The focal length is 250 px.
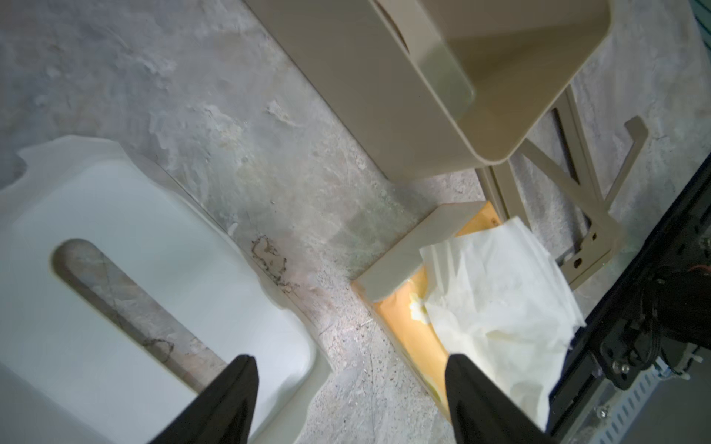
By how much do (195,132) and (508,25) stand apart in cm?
21.1

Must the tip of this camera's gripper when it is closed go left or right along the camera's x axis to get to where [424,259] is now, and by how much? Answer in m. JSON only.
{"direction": "right", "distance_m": 0.040}

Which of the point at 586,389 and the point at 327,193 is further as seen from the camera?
the point at 586,389

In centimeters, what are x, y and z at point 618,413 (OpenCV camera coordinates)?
(29.3, 19.1, 27.1)

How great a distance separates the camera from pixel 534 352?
122mm

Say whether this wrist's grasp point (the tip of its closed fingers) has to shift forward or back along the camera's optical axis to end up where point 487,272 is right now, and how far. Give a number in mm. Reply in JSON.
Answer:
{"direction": "forward", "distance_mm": 24}

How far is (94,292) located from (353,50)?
188 mm

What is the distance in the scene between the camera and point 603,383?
0.26 meters

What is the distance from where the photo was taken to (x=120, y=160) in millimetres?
145

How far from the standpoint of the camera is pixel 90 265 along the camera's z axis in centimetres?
14.2

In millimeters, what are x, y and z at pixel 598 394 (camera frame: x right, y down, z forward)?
(262, 165, 262)

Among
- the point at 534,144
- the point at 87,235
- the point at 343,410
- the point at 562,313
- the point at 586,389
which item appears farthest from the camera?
the point at 586,389

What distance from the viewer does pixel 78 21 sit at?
13.8 centimetres

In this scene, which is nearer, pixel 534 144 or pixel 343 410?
pixel 343 410

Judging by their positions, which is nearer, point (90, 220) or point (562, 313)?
point (562, 313)

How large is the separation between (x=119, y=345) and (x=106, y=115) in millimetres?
125

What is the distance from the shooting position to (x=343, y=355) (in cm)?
18.7

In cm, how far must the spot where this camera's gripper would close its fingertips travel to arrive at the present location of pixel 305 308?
8.9

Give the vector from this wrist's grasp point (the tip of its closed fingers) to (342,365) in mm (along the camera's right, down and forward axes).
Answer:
(-6, 47, 92)

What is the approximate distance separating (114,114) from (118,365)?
0.14m

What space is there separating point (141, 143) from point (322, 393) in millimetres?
195

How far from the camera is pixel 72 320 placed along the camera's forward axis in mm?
139

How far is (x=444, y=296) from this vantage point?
126 millimetres

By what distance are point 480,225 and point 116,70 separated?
0.23 meters

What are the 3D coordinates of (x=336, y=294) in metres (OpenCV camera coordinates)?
(-0.010, 0.047, 0.184)

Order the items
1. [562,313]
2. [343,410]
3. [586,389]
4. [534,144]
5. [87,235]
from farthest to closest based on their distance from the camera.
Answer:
[586,389] → [534,144] → [343,410] → [87,235] → [562,313]

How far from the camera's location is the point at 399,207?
7.67 inches
